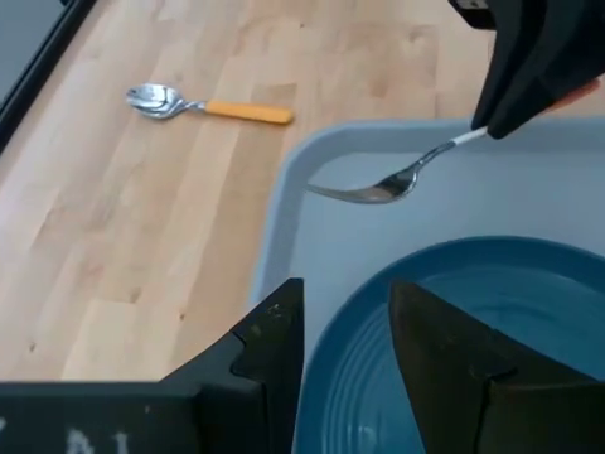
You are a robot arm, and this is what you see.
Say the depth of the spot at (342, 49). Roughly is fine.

44 centimeters

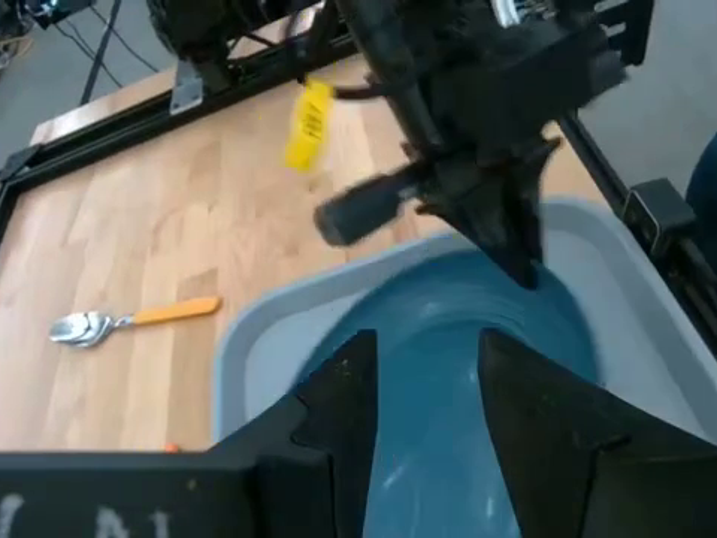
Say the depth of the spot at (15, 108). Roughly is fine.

326 centimeters

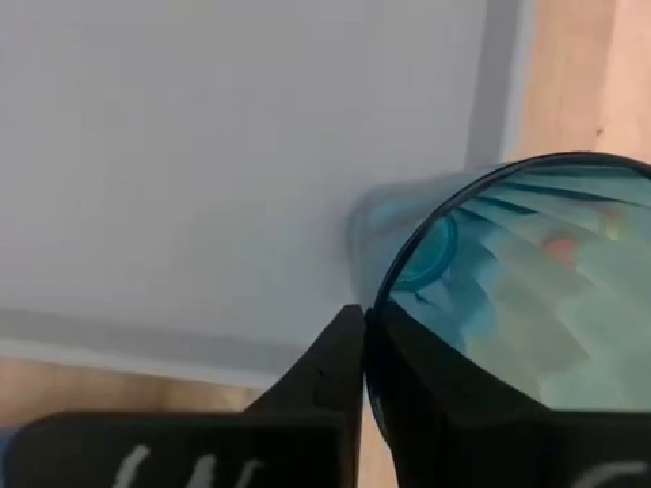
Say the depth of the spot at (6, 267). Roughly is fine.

24 centimeters

